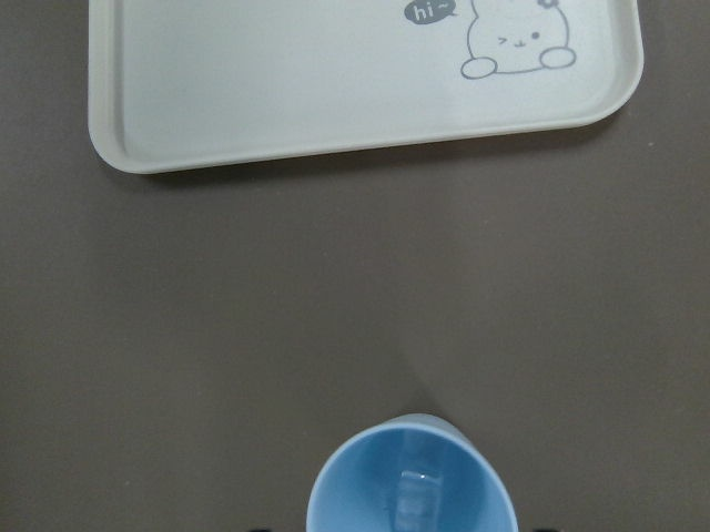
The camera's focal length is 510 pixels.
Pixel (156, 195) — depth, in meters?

I'd say 0.304 m.

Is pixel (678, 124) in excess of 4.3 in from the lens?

Yes.

